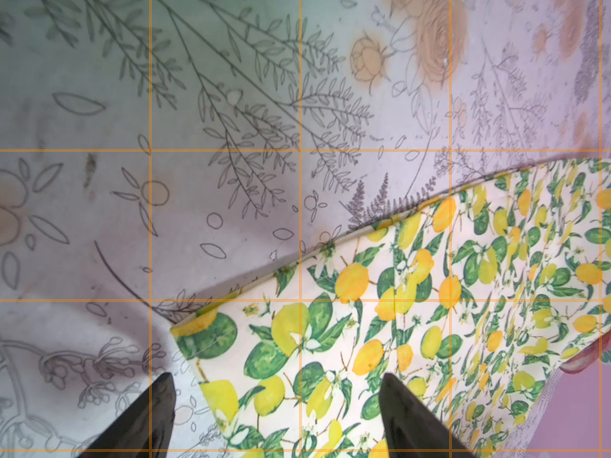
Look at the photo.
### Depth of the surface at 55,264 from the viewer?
about 0.070 m

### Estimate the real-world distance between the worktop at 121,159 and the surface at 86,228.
about 0.023 m

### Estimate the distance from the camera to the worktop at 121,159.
about 0.075 m

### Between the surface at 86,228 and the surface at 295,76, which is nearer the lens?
the surface at 86,228

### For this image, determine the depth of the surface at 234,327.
about 0.105 m

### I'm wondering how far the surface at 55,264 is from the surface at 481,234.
about 0.257 m

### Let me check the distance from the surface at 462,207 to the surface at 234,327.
about 0.171 m

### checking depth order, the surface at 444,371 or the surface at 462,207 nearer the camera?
the surface at 462,207

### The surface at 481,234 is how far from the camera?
about 0.216 m

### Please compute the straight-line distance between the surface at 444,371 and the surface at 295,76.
about 0.247 m

